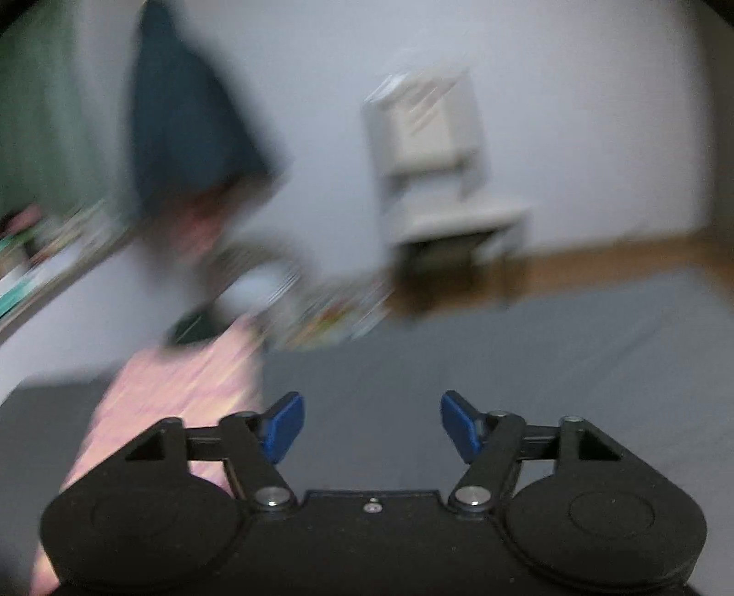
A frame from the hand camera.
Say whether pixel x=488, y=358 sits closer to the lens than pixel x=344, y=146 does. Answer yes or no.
Yes.
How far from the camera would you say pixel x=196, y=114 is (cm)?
88.7 cm.
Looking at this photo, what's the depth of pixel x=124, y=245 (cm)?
101.5 cm.
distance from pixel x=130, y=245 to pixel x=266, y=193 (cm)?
61.6 cm.
